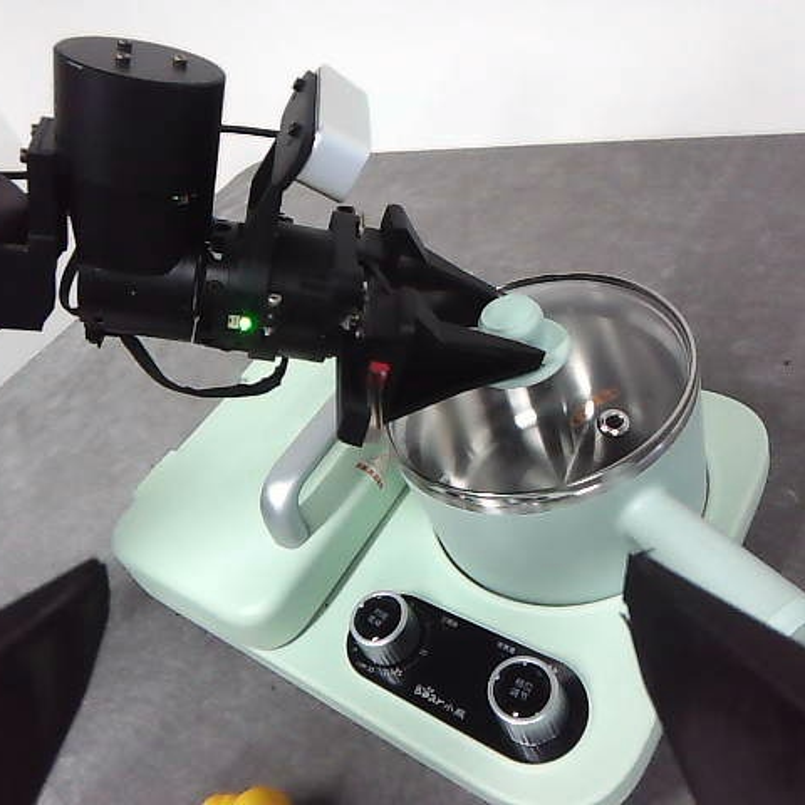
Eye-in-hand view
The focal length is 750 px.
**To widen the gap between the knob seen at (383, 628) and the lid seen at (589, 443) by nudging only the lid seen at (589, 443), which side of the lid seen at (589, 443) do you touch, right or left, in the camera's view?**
Left

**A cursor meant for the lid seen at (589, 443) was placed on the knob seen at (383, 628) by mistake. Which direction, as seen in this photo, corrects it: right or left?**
Right

